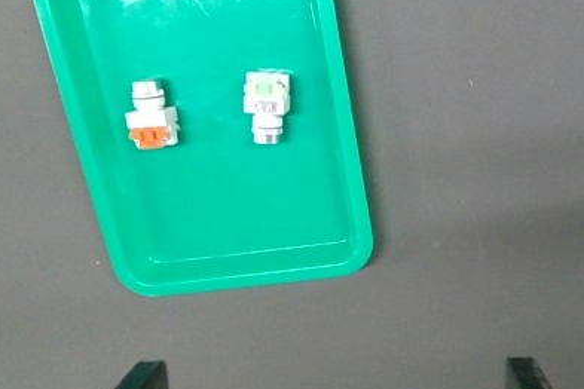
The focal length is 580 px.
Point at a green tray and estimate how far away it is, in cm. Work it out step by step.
Position in the image: (204, 3)
Endpoints: (74, 131), (346, 86)
Size in the image = √((346 − 74)² + (131 − 86)²) = 276 px
Actual size ≈ 26.2 cm
Depth = focal length × actual size ÷ size in the image = 580 × 26.2 ÷ 276 = 55.1 cm
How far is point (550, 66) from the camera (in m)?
0.516
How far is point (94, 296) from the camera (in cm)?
62.1
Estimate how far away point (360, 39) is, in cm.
52.3
